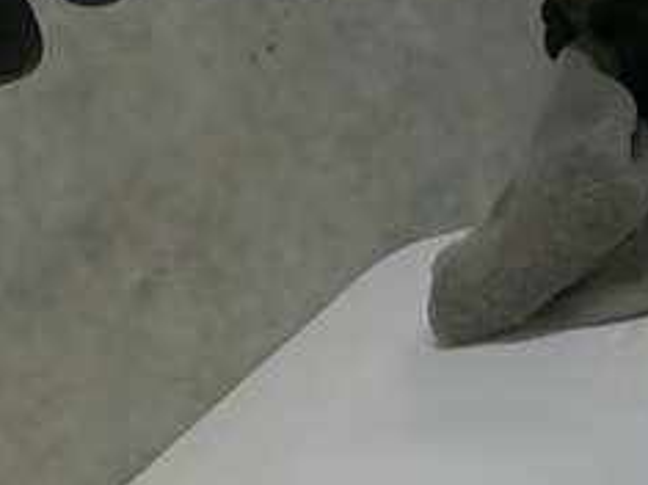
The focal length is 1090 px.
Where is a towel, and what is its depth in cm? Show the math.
Pixel: (632, 174)
Endpoints: (566, 50), (607, 320)
Size in the image = sqrt((607 - 566)**2 + (320 - 50)**2) = 273 px
Actual size ~ 14.9 cm
Depth = focal length * actual size / size in the image = 1090 * 14.9 / 273 = 59.5 cm
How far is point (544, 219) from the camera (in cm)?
59.4
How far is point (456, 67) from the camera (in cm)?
110.3
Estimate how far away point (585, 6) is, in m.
0.58
